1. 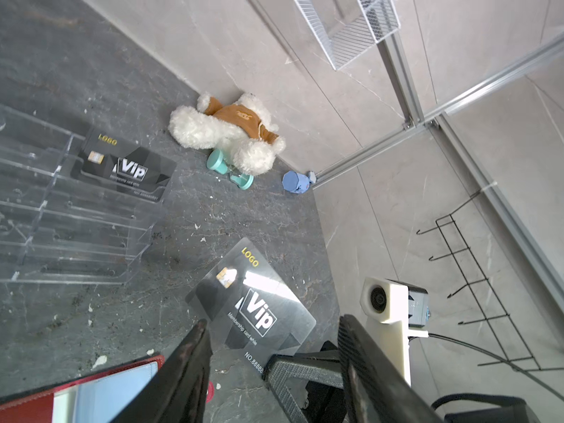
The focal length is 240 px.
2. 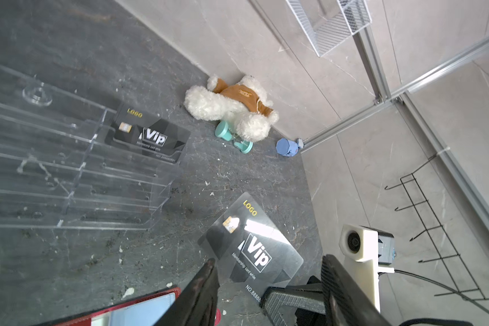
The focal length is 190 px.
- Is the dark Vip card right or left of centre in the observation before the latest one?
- left
